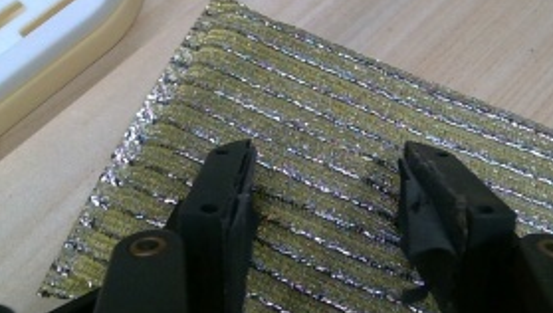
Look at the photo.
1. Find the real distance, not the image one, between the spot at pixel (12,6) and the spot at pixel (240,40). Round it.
7 cm.
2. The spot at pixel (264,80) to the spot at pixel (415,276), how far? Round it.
7 cm.
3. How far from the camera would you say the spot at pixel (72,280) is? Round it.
11 cm.
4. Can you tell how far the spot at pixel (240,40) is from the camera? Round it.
14 cm.
